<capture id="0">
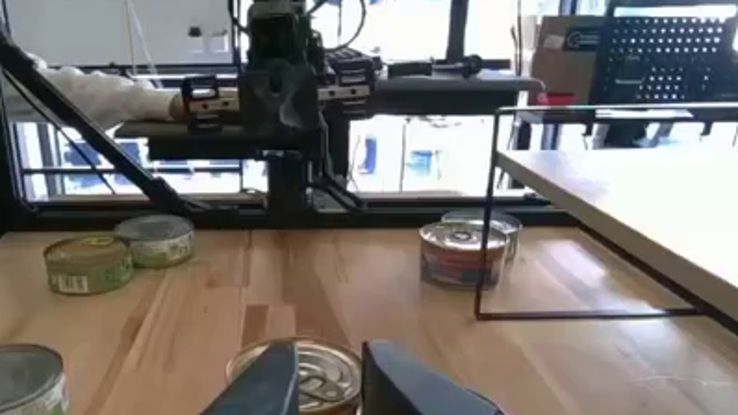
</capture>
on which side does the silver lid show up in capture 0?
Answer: left
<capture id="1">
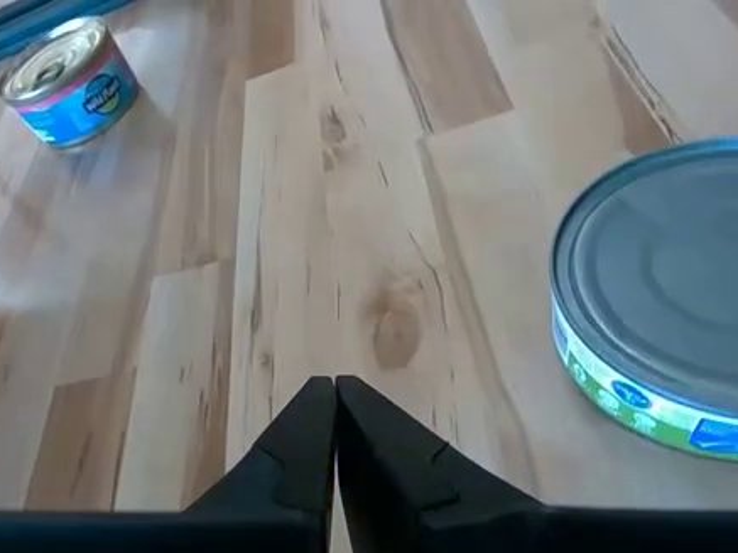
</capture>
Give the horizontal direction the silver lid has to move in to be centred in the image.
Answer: left
